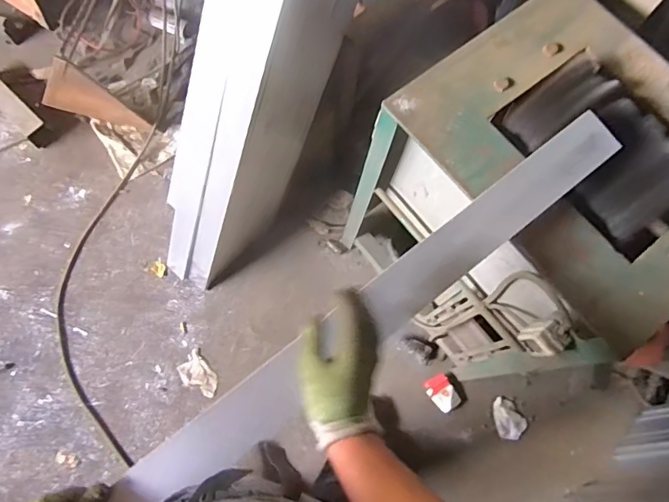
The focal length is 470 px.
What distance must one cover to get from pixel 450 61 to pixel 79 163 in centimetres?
135.4

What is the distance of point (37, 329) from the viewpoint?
1503 mm

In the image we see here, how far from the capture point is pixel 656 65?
0.961 meters

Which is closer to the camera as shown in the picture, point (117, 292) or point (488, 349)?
point (488, 349)

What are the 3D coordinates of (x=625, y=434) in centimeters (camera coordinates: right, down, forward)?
(88.3, 56.2, 151.9)

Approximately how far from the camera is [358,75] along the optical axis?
130.7cm

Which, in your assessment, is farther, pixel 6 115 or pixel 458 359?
pixel 6 115

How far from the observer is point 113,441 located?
4.646 feet

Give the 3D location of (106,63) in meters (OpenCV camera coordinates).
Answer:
(-0.870, -0.714, 1.752)

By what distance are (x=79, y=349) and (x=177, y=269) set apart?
405mm

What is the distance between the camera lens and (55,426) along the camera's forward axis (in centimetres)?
143.3

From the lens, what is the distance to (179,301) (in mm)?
1548

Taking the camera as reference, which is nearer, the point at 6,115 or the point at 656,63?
the point at 656,63

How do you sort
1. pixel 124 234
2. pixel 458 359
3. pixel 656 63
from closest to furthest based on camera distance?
1. pixel 656 63
2. pixel 458 359
3. pixel 124 234

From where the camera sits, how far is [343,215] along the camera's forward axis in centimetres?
160.6

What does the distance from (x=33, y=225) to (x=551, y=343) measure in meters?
1.587

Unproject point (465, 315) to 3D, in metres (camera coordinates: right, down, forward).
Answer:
(0.322, 0.159, 1.202)

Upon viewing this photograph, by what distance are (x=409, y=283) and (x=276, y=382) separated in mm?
251

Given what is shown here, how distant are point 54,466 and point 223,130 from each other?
1.162 meters

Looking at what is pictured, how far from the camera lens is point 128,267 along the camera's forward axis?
1.564 metres

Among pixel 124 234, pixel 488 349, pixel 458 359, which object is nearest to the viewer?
pixel 488 349

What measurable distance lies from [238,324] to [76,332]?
1.754 feet

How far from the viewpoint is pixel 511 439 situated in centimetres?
151.3
